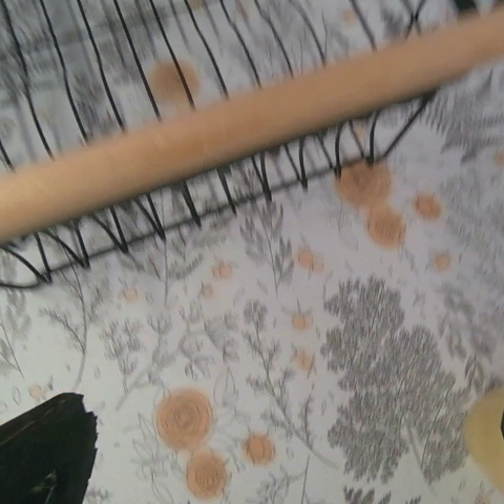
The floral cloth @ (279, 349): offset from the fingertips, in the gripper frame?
Left: 0.8 inches, then down: 5.1 inches, then forward: 7.6 inches.
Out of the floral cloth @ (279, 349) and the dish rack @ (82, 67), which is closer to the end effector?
The floral cloth.
